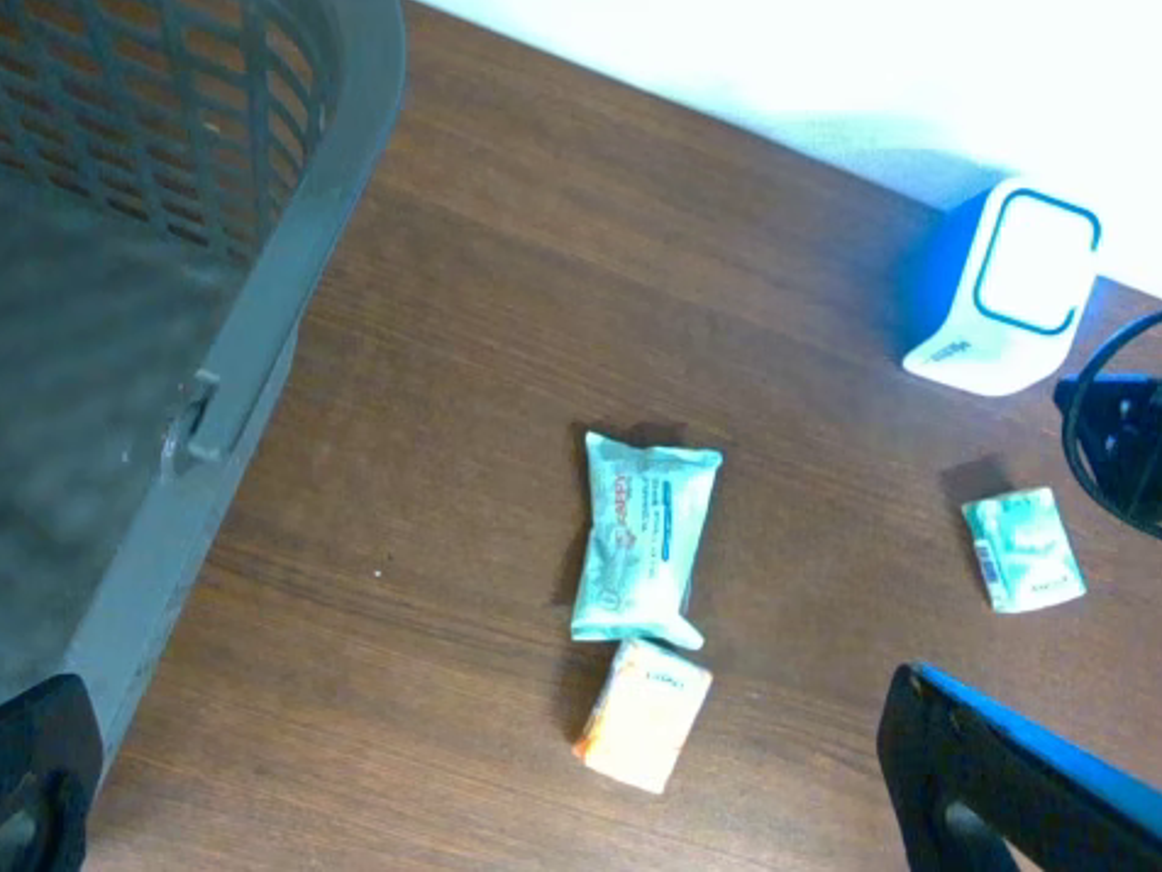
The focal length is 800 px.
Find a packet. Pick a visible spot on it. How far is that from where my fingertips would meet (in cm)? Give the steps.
Where the fingertips would meet: at (487, 715), depth ≈ 9.5 cm
Packet: at (653, 482), depth ≈ 49.1 cm
Forward = object depth - fingertip depth = 49.1 - 9.5 = 39.6 cm
Right of the fingertips ≈ 9.9 cm
Down from the fingertips ≈ -0.5 cm
Distance = √(forward² + right² + down²) = √(39.6² + 9.9² + (-0.5)²) = 40.8 cm
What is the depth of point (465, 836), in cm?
45.2
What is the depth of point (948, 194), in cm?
59.1
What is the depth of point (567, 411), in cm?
51.9
